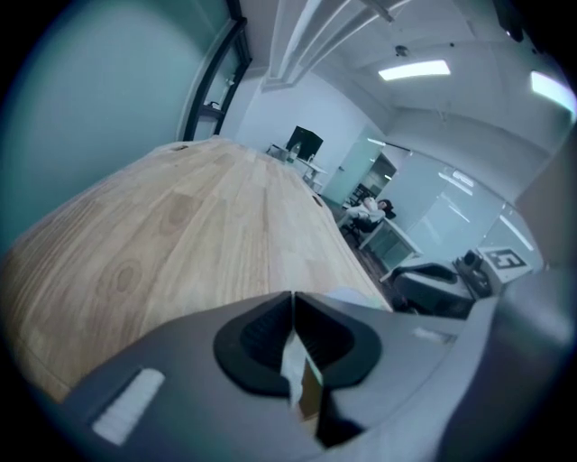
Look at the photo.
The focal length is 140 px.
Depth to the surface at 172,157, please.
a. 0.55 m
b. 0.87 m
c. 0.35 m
c
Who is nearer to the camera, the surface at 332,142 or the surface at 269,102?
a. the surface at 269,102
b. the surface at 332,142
a
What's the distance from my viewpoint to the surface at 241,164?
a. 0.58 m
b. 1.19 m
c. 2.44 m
a
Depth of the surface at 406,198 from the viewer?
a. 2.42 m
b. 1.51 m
a
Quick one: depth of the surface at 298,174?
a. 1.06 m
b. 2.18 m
a
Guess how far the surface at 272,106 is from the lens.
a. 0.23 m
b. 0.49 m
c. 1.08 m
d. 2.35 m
d
